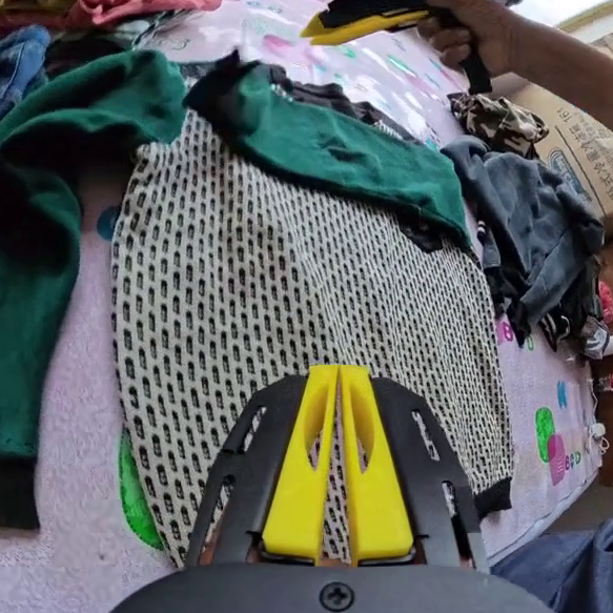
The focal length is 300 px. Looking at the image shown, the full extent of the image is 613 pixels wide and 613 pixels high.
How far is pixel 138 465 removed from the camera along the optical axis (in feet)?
0.540

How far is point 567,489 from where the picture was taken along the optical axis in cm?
47.0

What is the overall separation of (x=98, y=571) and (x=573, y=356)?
1.126 m

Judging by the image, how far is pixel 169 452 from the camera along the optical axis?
17.9cm

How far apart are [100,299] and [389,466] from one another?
245mm

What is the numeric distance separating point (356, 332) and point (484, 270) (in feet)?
1.149

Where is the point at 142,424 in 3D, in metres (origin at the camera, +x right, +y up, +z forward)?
(-0.114, -0.074, 0.173)

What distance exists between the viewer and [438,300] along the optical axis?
394 mm

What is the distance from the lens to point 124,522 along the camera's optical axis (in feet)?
0.499

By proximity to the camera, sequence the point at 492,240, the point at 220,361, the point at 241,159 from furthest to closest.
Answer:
the point at 492,240, the point at 241,159, the point at 220,361

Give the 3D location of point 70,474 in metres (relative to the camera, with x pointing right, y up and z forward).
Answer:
(-0.176, -0.109, 0.152)

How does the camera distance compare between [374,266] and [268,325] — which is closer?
[268,325]

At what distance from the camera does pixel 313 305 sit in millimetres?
268

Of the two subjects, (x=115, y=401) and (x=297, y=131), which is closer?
(x=115, y=401)

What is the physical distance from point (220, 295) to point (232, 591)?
0.232 m

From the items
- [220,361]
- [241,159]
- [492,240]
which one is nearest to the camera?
[220,361]

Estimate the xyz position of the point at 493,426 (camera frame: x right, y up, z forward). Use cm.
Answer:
(27.8, -16.5, 35.6)

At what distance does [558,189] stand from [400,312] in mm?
742

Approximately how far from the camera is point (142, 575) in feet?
0.453

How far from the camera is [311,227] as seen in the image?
0.324m

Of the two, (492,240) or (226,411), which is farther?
(492,240)

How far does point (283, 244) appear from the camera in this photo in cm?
27.8

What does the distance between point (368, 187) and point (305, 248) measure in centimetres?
14.8
